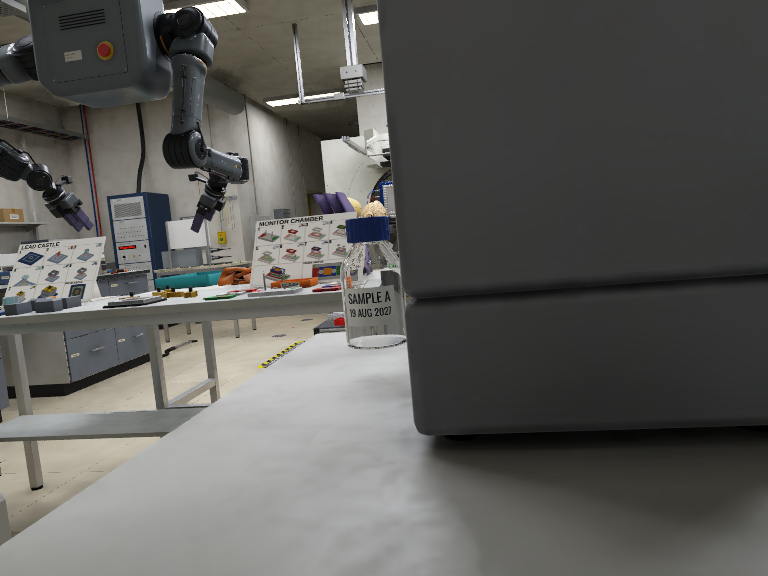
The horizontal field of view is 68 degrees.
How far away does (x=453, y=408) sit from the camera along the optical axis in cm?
30.7

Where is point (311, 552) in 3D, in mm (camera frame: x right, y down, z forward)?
(-28, 104, 224)

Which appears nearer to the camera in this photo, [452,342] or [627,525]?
[627,525]

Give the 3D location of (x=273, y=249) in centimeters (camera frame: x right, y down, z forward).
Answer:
(-43.9, -15.3, 226.9)

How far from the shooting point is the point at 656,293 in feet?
0.94

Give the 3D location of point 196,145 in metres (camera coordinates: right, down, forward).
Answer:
(-0.497, -0.378, 1.516)

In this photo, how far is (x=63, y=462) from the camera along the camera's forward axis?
2973 millimetres

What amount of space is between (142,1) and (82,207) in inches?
318.65

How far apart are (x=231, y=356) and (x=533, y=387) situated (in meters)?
5.45

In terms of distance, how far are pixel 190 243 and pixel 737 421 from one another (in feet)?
22.16

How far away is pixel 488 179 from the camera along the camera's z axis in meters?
0.29

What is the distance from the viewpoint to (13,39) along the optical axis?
5.79 meters

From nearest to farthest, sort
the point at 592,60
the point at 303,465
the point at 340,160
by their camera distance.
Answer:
the point at 592,60, the point at 303,465, the point at 340,160

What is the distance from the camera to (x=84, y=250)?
8.018ft

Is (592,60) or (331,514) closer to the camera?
(331,514)

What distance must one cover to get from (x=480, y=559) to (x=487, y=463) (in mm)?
86

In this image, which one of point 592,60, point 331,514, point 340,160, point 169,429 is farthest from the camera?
point 340,160

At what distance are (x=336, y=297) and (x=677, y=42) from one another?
1537mm

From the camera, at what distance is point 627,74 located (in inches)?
10.87

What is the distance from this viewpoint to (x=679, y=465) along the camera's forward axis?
27.1 centimetres

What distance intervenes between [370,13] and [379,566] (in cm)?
629.1

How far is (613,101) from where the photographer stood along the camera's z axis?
0.913 feet

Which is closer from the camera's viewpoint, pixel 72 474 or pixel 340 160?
pixel 72 474
